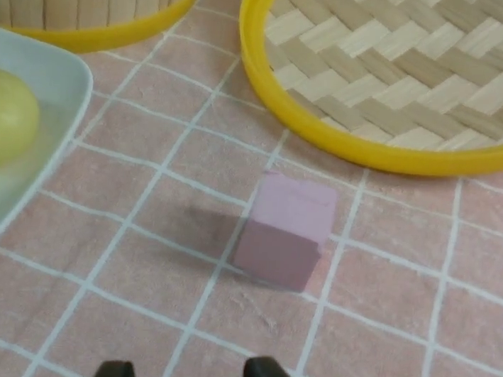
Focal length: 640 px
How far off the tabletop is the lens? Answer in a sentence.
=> The lens's height over the tabletop is 22.5 centimetres.
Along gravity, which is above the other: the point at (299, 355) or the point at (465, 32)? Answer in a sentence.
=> Of the point at (299, 355) and the point at (465, 32), the point at (465, 32) is higher.
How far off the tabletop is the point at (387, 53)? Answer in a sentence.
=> The point at (387, 53) is 1.7 centimetres above the tabletop.
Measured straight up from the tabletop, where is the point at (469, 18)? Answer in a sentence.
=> Measured up from the tabletop, the point at (469, 18) is at 3.6 centimetres.
